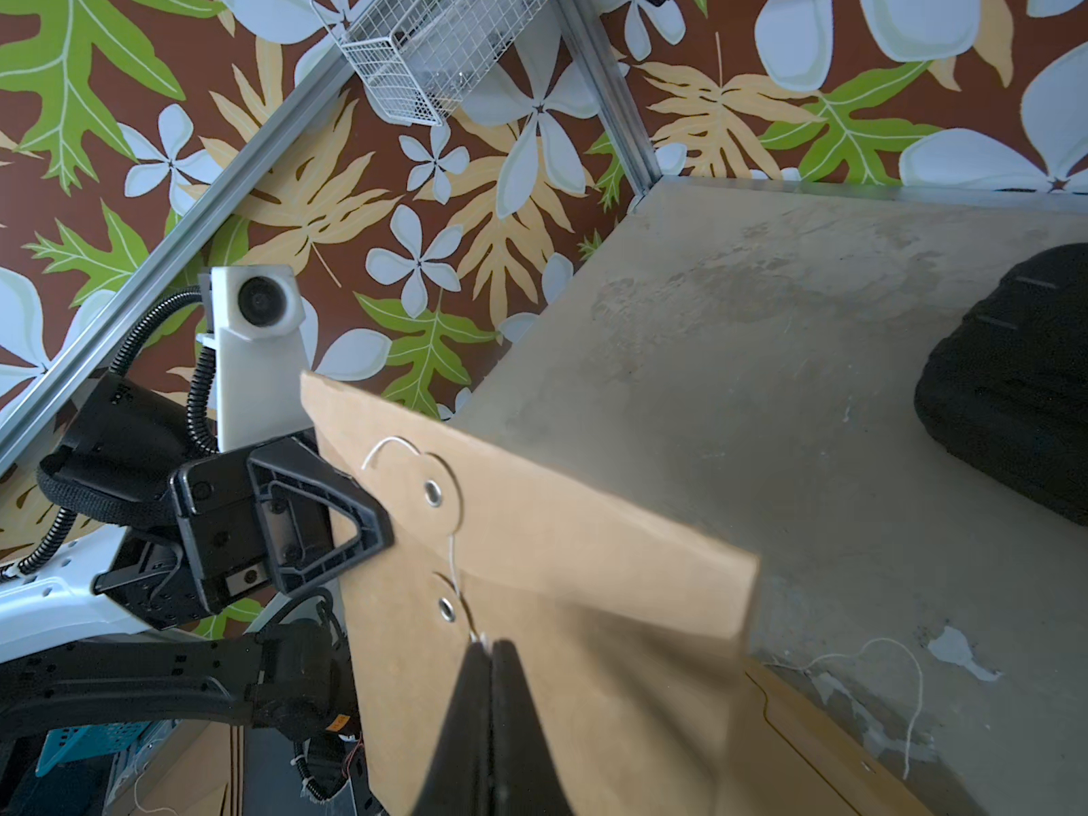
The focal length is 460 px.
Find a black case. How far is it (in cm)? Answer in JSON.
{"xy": [1031, 381], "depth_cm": 27.6}
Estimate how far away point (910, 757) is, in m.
0.272
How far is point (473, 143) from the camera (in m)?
0.646
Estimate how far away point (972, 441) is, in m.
0.297
